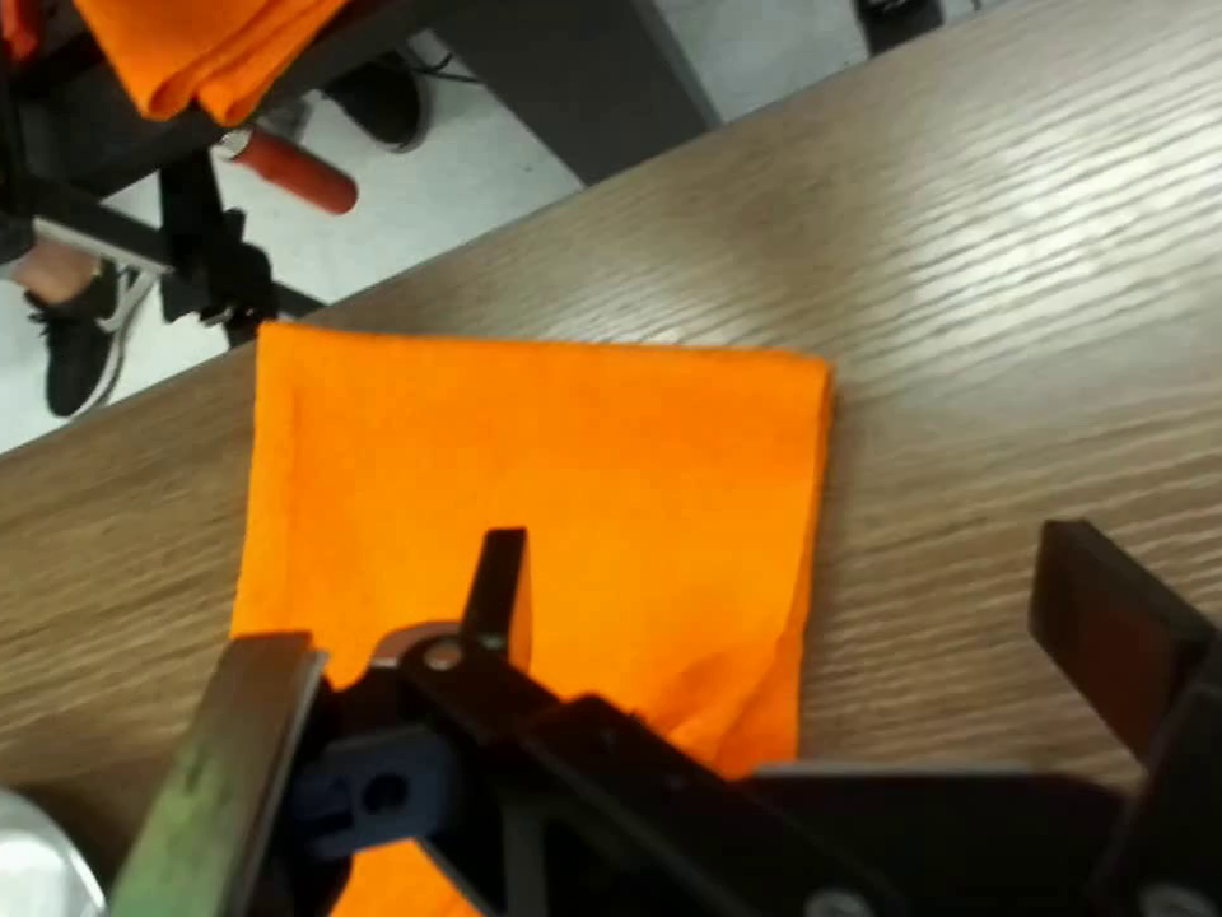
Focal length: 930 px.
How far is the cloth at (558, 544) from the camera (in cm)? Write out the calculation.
Physical size ~ 14.5 cm
Edge pixels: (249, 516), (810, 568)
Size in the image = sqrt((810 - 249)**2 + (568 - 516)**2) = 563 px
Depth = focal length * physical size / size in the image = 930 * 14.5 / 563 = 24.0 cm
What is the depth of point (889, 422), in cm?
21.4
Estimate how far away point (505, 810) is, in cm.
9.6
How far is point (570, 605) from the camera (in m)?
0.225
